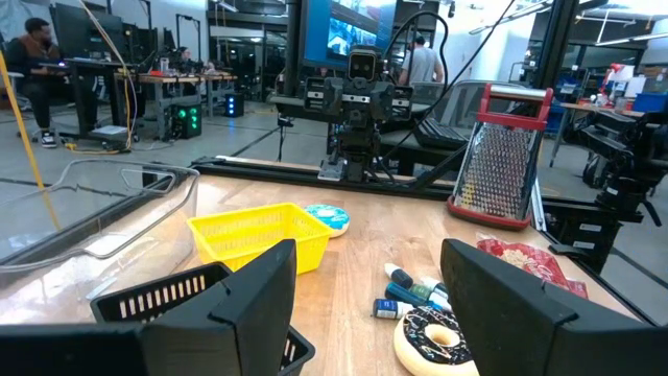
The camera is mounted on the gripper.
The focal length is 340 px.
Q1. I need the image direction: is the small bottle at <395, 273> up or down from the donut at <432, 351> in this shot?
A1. up

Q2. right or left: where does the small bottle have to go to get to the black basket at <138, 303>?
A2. left

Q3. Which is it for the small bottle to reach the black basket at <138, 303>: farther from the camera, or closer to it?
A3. closer

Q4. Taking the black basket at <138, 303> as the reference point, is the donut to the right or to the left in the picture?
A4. right

